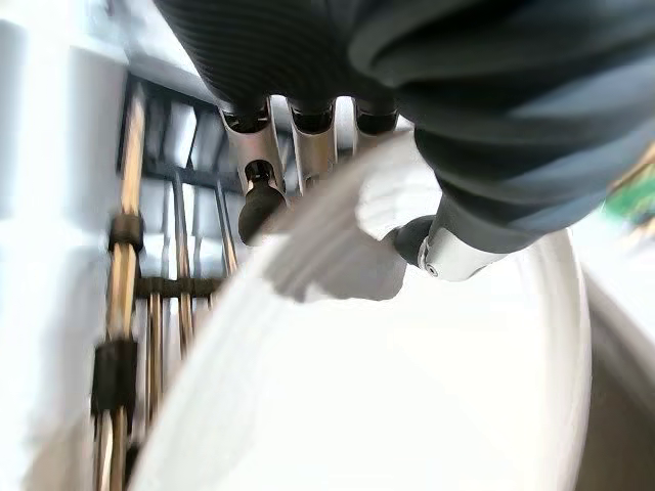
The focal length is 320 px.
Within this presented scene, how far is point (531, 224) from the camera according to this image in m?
0.067

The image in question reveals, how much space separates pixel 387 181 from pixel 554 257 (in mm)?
106

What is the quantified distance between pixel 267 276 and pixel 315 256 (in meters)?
0.019

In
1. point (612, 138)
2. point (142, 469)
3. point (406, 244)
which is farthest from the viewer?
point (406, 244)

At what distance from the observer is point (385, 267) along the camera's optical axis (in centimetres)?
12.7

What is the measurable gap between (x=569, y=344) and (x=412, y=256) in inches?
4.58

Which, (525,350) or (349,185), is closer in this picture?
(349,185)

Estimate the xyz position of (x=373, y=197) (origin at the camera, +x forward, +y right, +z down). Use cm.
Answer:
(11.8, 1.5, -2.5)

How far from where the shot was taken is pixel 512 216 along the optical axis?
0.065 meters

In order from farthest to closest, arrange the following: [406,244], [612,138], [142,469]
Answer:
[406,244] > [142,469] > [612,138]

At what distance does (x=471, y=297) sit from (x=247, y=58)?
0.135m

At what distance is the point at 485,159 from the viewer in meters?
0.054

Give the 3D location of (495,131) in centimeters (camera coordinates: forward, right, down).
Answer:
(4.8, 2.4, -2.0)

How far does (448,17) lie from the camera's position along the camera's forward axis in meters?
0.044

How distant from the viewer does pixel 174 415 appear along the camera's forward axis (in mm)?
88

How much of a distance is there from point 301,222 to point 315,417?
0.220 ft

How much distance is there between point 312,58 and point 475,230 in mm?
52

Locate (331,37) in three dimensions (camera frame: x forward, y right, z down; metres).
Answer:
(0.061, 0.000, -0.043)

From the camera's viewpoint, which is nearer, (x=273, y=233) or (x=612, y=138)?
(x=612, y=138)

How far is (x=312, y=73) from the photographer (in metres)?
0.069

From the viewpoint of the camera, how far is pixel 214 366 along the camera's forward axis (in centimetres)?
9.5

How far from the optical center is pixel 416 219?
0.408 ft

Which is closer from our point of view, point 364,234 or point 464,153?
point 464,153
